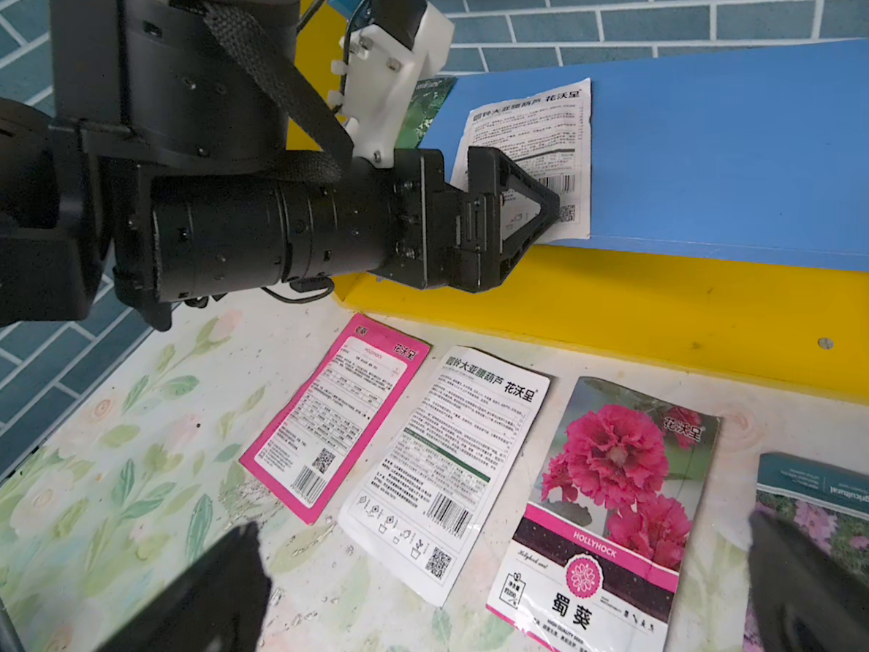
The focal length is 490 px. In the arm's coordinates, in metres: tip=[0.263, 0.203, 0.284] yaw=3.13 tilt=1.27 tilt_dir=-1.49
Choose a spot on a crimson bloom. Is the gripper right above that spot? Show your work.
Crimson bloom: at (615, 453)
Where the gripper would land: below the image
Gap right in the image ≈ 0.012 m
Gap up in the image ≈ 0.138 m
Image right, in the arm's axes = (cos(yaw), sin(yaw)) = (cos(3.13), sin(3.13)) = (-1.000, 0.012)
Image up, in the arm's axes = (-sin(yaw), cos(yaw)) = (-0.012, -1.000)
Move = gap right × image right + gap up × image up = 0.012 × (-1.000, 0.012) + 0.138 × (-0.012, -1.000) = (-0.014, -0.138) m
Target = tip + move = (0.263, 0.203) + (-0.014, -0.138) = (0.249, 0.065) m
Distance to move = √((-0.014)² + (-0.138)²) = 0.139 m
Lined up (within 0.02 m)? 0.139 ≥ 0.02, so no
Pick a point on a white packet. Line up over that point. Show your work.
White packet: at (415, 511)
Where the gripper would land: below the image
Gap right in the image ≈ -0.147 m
Gap up in the image ≈ 0.114 m
Image right, in the arm's axes = (cos(yaw), sin(yaw)) = (cos(3.13), sin(3.13)) = (-1.000, 0.012)
Image up, in the arm's axes = (-sin(yaw), cos(yaw)) = (-0.012, -1.000)
Move = gap right × image right + gap up × image up = -0.147 × (-1.000, 0.012) + 0.114 × (-0.012, -1.000) = (0.146, -0.116) m
Target = tip + move = (0.263, 0.203) + (0.146, -0.116) = (0.409, 0.087) m
Distance to move = √(0.146² + (-0.116)²) = 0.186 m
Lined up before the move (within 0.02 m)? 0.186 ≥ 0.02, so no
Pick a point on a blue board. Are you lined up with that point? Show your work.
Blue board: at (761, 155)
Where the gripper would land: below the image
Gap right in the image ≈ 0.143 m
Gap up in the image ≈ 0.245 m
Image right, in the arm's axes = (cos(yaw), sin(yaw)) = (cos(3.13), sin(3.13)) = (-1.000, 0.012)
Image up, in the arm's axes = (-sin(yaw), cos(yaw)) = (-0.012, -1.000)
Move = gap right × image right + gap up × image up = 0.143 × (-1.000, 0.012) + 0.245 × (-0.012, -1.000) = (-0.146, -0.243) m
Target = tip + move = (0.263, 0.203) + (-0.146, -0.243) = (0.117, -0.040) m
Distance to move = √((-0.146)² + (-0.243)²) = 0.283 m
Lined up (within 0.02 m)? 0.283 ≥ 0.02, so no
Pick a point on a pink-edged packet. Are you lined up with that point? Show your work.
Pink-edged packet: at (303, 456)
Where the gripper would land: below the image
Gap right in the image ≈ -0.266 m
Gap up in the image ≈ 0.171 m
Image right, in the arm's axes = (cos(yaw), sin(yaw)) = (cos(3.13), sin(3.13)) = (-1.000, 0.012)
Image up, in the arm's axes = (-sin(yaw), cos(yaw)) = (-0.012, -1.000)
Move = gap right × image right + gap up × image up = -0.266 × (-1.000, 0.012) + 0.171 × (-0.012, -1.000) = (0.264, -0.174) m
Target = tip + move = (0.263, 0.203) + (0.264, -0.174) = (0.527, 0.029) m
Distance to move = √(0.264² + (-0.174)²) = 0.316 m
Lined up (within 0.02 m)? 0.316 ≥ 0.02, so no
